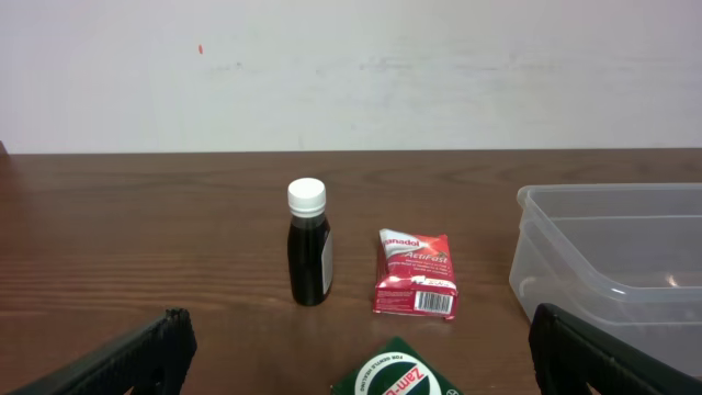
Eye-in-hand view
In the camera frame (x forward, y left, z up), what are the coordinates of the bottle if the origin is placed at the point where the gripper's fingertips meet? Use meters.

(0.188, 0.033, 0.008)

